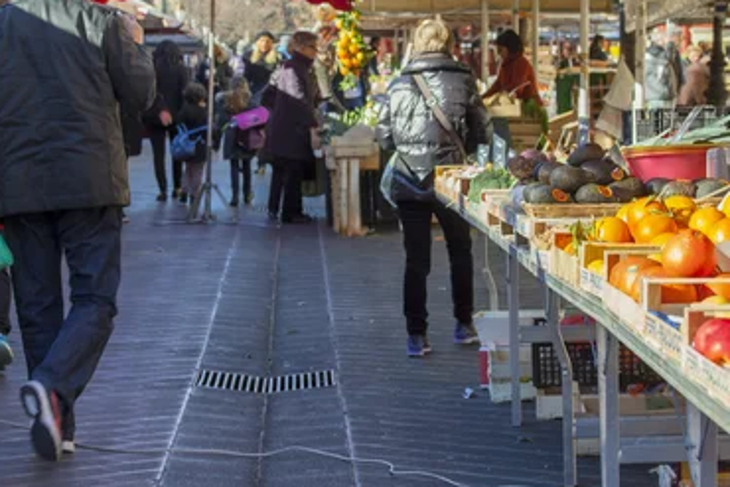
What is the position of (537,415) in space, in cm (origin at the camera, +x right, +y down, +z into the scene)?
(76, 76, 773)

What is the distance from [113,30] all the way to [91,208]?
0.67 meters

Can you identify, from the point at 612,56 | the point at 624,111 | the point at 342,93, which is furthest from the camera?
the point at 612,56

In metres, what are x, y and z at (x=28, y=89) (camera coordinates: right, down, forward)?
(-1.25, -0.57, 6.54)

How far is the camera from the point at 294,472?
22.3 feet

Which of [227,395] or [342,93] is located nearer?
[227,395]

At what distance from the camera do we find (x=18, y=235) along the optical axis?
6723 mm

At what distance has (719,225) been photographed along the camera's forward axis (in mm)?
5161

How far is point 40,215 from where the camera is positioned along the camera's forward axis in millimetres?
6683

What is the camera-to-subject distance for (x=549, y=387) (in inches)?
308

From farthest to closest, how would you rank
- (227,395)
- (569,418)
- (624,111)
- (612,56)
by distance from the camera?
(612,56)
(624,111)
(227,395)
(569,418)

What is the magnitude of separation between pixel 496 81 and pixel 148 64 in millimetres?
9630

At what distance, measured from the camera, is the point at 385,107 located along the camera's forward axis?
9654 millimetres

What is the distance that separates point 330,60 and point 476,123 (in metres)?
16.1

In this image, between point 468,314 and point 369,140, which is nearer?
point 468,314

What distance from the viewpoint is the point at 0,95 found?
21.6 feet

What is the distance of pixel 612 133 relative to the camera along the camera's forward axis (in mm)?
12833

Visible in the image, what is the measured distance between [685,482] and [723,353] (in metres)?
1.66

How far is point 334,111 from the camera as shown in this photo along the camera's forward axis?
22.7m

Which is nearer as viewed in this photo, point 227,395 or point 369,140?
point 227,395

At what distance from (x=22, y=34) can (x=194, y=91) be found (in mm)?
11457

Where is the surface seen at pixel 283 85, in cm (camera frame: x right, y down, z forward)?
(-79, -152, 1687)

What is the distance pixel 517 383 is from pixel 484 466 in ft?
2.52
